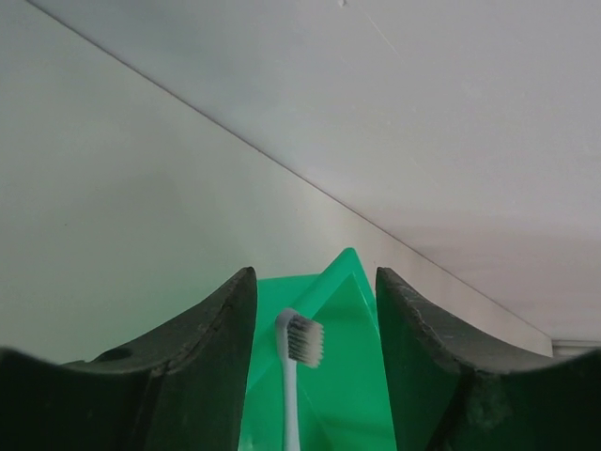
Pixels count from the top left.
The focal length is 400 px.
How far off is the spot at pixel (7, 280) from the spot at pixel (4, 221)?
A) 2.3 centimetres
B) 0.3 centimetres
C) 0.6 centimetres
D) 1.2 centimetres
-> A)
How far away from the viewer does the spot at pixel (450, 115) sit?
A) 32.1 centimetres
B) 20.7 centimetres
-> B)
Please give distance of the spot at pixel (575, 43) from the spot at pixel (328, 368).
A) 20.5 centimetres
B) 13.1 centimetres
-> A)
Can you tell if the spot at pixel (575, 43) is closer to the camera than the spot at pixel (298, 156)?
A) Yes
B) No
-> A)
